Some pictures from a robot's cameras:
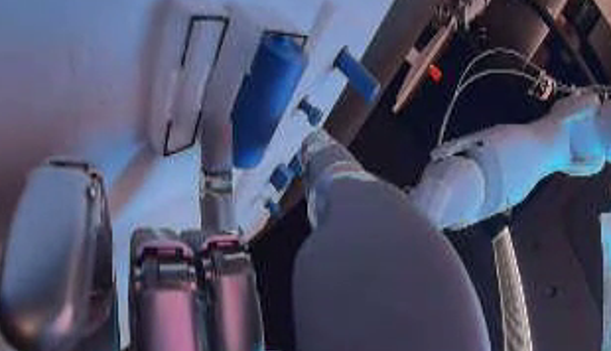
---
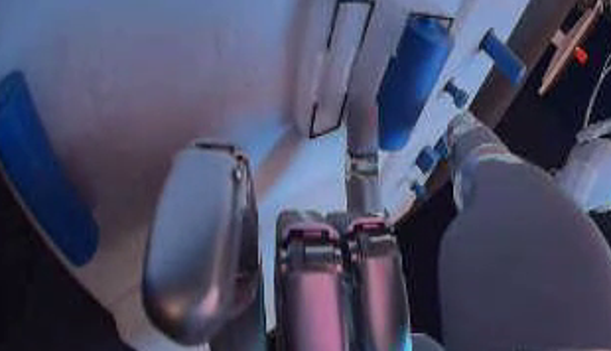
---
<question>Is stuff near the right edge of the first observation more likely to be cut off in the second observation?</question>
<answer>yes</answer>
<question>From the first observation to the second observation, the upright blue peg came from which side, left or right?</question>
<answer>left</answer>
